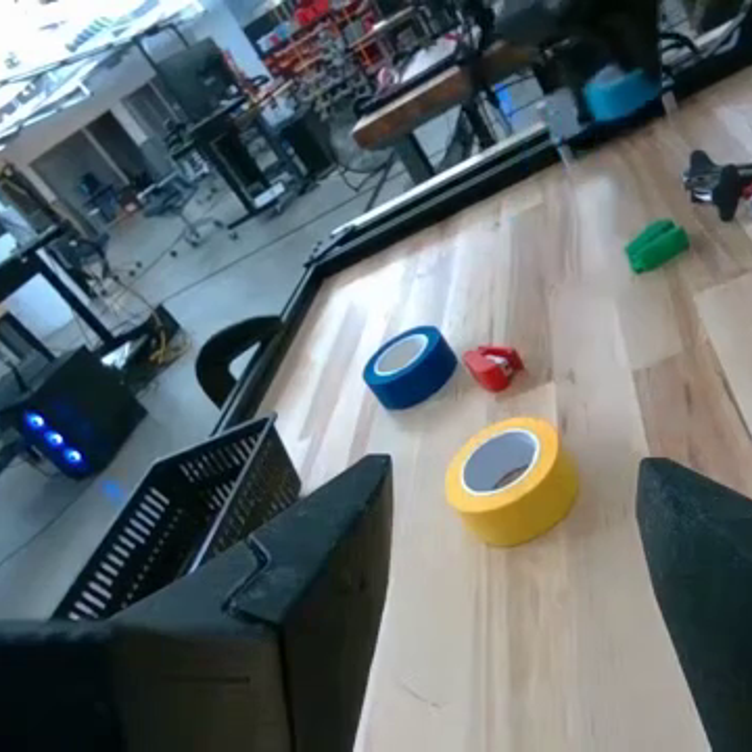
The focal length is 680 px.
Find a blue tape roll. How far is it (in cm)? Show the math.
Position in the image: (412, 364)
Edges: (372, 392), (445, 343)
Apparent size = sqrt((445 - 372)**2 + (392 - 343)**2) = 88 px
True size ~ 5.9 cm
Distance from the camera = focal length * true size / apparent size = 680 * 5.9 / 88 = 45.6 cm
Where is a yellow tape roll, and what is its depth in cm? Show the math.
Position in the image: (510, 471)
Edges: (460, 513), (562, 451)
Apparent size = sqrt((562 - 460)**2 + (513 - 451)**2) = 119 px
True size ~ 5.4 cm
Distance from the camera = focal length * true size / apparent size = 680 * 5.4 / 119 = 30.9 cm
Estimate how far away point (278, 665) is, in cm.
5.5
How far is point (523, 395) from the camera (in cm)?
40.1
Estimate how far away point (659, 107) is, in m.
0.658
